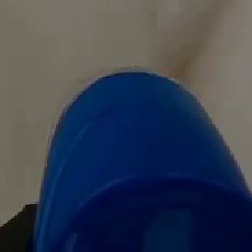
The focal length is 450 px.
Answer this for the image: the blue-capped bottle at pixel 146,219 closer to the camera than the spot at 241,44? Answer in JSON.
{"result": true}
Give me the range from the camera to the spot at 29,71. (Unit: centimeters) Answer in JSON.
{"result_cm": 20.8}
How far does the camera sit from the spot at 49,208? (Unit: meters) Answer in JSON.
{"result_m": 0.083}
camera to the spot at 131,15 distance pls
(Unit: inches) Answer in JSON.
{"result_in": 8.1}
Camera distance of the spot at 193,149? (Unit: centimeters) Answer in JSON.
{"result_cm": 8.3}
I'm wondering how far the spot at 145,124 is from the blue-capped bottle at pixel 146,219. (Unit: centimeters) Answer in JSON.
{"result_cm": 2.2}
